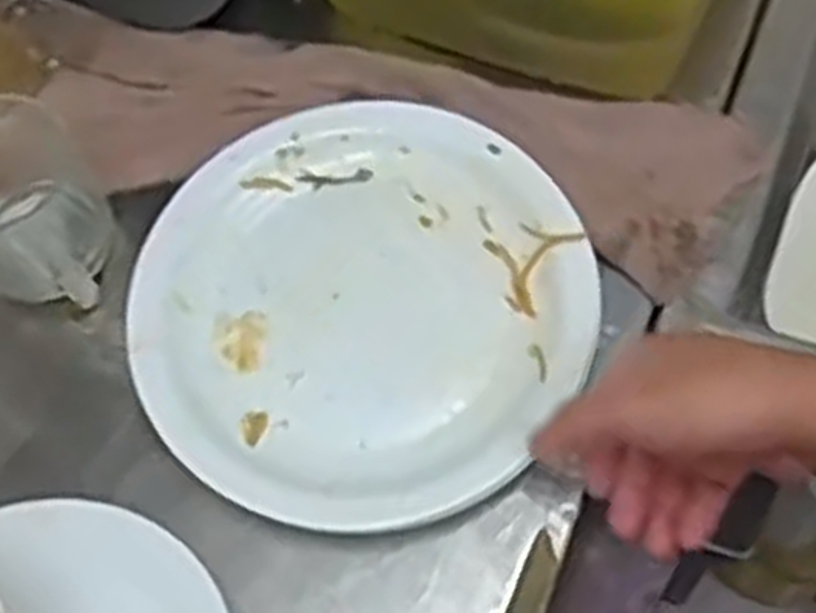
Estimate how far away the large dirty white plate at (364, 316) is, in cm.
61.1
